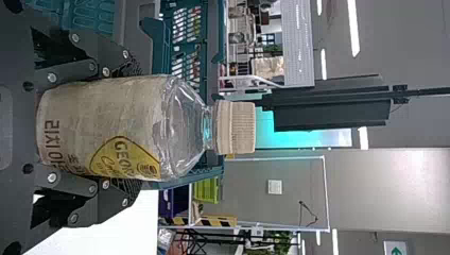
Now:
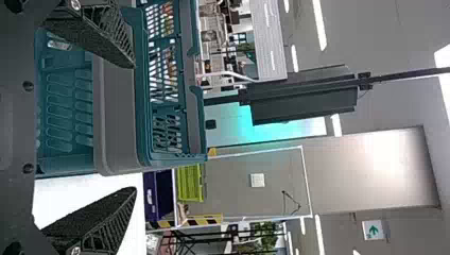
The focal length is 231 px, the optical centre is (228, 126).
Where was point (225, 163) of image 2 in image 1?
[243, 166]
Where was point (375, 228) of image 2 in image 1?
[398, 251]
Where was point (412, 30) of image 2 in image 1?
out of view
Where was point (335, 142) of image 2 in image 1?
[361, 156]
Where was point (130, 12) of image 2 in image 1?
[151, 24]
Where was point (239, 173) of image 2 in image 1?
[256, 178]
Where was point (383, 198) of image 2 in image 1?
[411, 220]
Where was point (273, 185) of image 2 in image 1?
[290, 193]
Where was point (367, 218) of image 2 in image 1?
[390, 238]
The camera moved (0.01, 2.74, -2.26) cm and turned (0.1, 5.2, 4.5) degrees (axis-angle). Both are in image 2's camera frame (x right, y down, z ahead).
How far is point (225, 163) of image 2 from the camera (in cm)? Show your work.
In image 1: (243, 166)
Lens distortion: small
With the camera's turn undone = (243, 166) rotated by (-0.1, -5.2, -4.5) degrees = (225, 166)
Disparity in y = 166 − 163 = 3 px, too small to triangulate
Depth by eye ≈ 223.3 cm
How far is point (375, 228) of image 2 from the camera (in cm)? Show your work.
In image 1: (398, 251)
Lens distortion: small
With the camera's turn undone = (398, 251) rotated by (-0.1, -5.2, -4.5) degrees = (376, 232)
Disparity in y = 232 − 228 = 4 px, too small to triangulate
Depth by eye ≈ 283.2 cm
